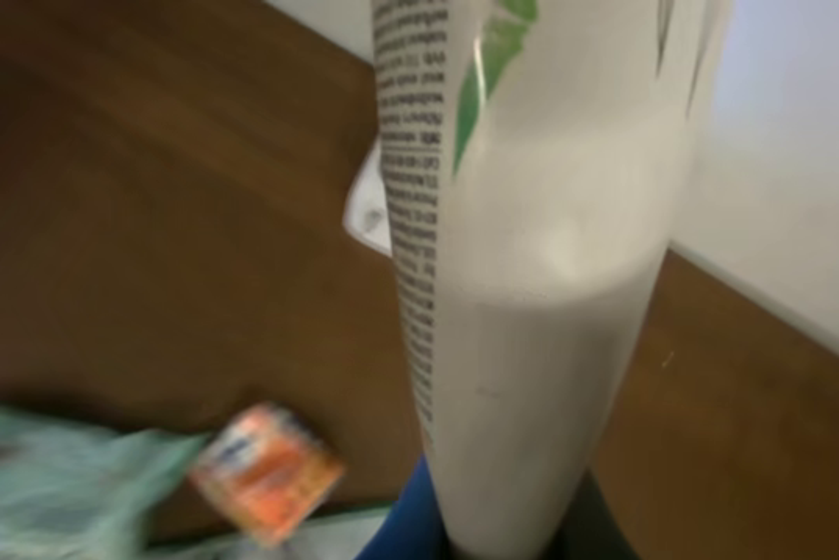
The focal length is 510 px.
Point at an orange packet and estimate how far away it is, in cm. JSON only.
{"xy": [267, 471], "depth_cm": 30.7}
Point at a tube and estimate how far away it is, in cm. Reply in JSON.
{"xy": [541, 93], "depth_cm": 5.1}
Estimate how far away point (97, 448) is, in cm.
29.1
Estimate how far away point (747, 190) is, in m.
0.372
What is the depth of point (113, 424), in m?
0.315
